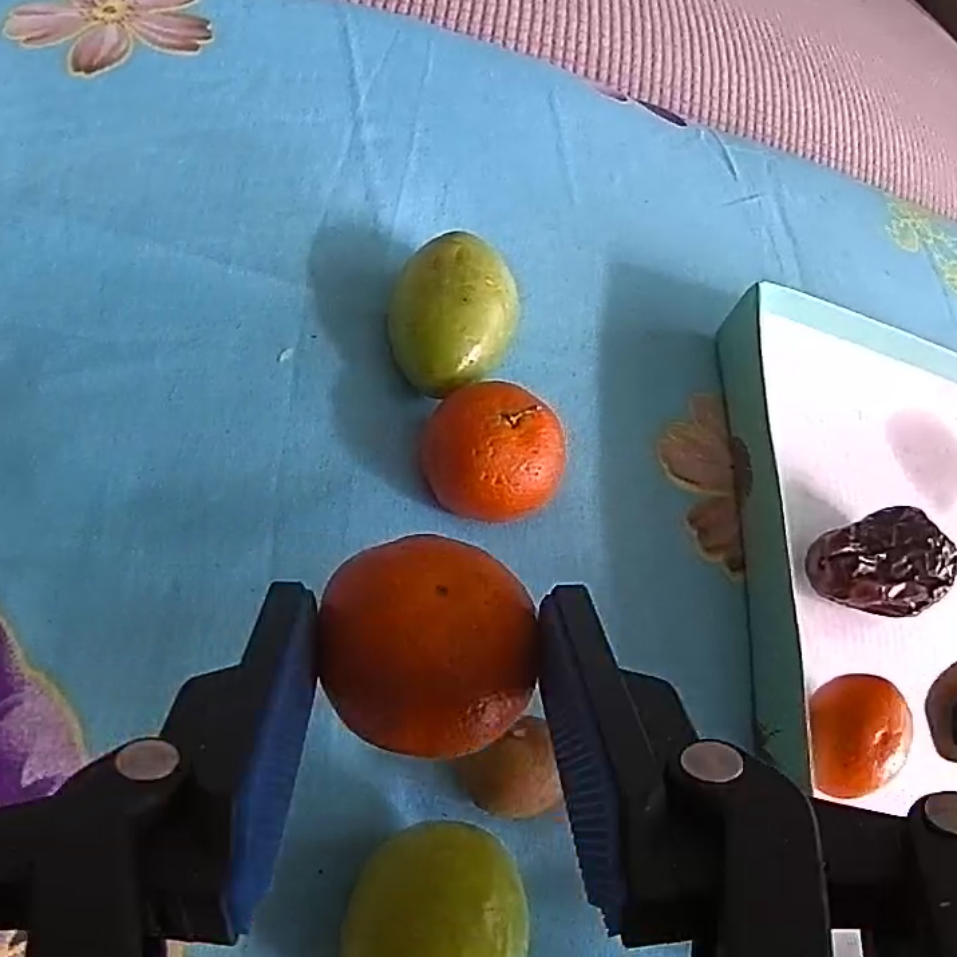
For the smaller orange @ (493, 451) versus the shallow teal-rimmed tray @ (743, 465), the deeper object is the shallow teal-rimmed tray.
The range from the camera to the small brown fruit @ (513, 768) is 16.6 cm.
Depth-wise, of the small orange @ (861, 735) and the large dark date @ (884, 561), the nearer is the small orange.
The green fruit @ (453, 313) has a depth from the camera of 22.9 cm.
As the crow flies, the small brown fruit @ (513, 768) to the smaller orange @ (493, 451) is 7.9 cm.
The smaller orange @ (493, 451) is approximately 3.9 cm in width.
